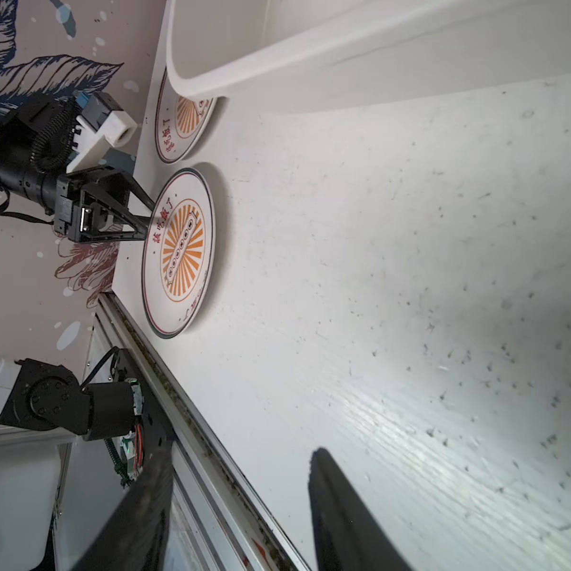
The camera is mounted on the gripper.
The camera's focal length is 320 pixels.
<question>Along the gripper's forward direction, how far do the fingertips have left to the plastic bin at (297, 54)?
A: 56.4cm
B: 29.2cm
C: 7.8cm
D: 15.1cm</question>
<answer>C</answer>
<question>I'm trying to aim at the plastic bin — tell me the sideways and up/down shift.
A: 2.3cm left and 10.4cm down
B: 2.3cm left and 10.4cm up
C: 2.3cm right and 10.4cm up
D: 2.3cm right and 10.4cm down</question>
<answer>C</answer>
